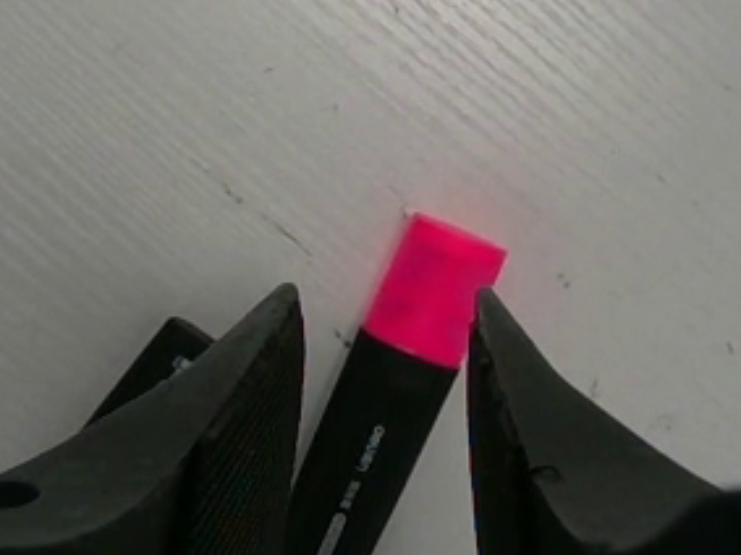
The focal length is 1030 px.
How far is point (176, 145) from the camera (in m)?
0.257
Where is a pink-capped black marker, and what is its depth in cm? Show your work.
Pixel: (396, 404)
Edges: (330, 398), (426, 440)
Size in pixels = sqrt((426 - 330)**2 + (440 - 398)**2) = 105 px
Physical size ~ 2.7 cm
Distance = focal length * physical size / size in pixels = 1030 * 2.7 / 105 = 26.5 cm
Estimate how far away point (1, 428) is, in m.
0.257
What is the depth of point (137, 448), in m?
0.089
